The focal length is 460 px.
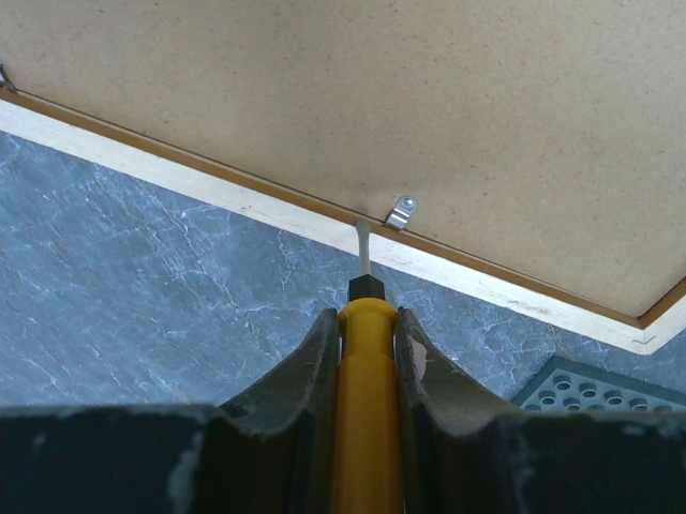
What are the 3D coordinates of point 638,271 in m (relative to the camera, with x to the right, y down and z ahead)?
(0.130, 0.006, 0.194)

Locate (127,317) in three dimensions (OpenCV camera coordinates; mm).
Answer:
(-134, 38, 297)

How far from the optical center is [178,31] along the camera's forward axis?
0.17m

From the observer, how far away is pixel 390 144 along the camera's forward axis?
179mm

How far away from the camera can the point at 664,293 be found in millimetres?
199

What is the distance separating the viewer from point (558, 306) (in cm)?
20.5

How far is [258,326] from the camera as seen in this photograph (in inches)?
11.02

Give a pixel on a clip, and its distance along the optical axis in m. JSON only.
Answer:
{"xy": [403, 210], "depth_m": 0.197}

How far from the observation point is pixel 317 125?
0.590ft

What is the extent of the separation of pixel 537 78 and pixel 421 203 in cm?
6.5

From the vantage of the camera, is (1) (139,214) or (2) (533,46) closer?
(2) (533,46)

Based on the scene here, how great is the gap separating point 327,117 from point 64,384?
31.7 centimetres

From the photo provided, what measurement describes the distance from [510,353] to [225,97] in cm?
19.8

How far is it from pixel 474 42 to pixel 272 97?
7.5cm

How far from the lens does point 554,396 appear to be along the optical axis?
0.26 m

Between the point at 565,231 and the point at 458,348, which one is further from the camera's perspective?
the point at 458,348

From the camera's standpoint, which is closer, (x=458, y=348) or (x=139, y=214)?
(x=139, y=214)

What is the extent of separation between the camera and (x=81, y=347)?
329mm
